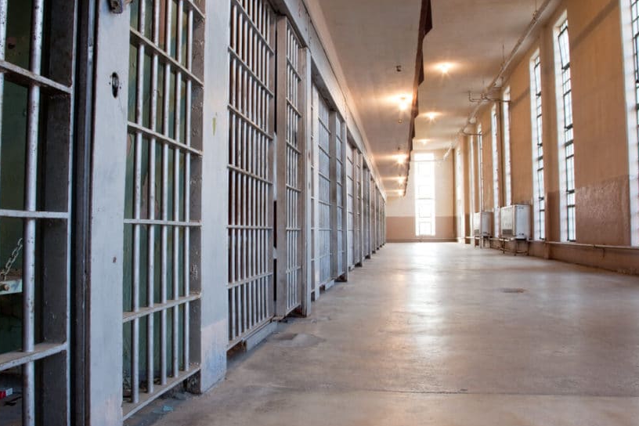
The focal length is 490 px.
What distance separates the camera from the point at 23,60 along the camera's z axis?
10.1 feet

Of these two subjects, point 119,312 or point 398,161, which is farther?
point 398,161

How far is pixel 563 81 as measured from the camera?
52.4 feet

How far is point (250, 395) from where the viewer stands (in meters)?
3.03

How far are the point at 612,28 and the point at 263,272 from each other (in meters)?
11.2

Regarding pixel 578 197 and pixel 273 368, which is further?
pixel 578 197

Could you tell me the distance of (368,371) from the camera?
140 inches

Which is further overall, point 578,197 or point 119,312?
point 578,197

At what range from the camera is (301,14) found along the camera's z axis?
5.87 m

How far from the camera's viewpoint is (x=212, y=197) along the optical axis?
3.17 meters

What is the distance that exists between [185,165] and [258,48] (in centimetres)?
223

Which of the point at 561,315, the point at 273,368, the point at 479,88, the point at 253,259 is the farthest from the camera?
the point at 479,88

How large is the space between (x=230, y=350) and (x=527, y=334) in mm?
2836

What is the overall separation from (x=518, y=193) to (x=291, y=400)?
19.7 meters

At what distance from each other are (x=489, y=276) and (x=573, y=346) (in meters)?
7.13

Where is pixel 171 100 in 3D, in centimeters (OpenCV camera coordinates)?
(-91, -70, 299)

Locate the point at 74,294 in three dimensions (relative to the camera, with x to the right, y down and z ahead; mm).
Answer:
(-922, 308, 1820)

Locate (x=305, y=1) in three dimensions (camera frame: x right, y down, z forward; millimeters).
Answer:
(-178, -2596, 5942)

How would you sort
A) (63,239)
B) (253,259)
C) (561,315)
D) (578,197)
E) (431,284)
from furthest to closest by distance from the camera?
1. (578,197)
2. (431,284)
3. (561,315)
4. (253,259)
5. (63,239)

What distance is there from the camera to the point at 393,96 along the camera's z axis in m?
12.2

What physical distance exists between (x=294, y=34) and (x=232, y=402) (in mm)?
4387

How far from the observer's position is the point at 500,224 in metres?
22.1

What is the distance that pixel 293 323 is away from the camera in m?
5.55
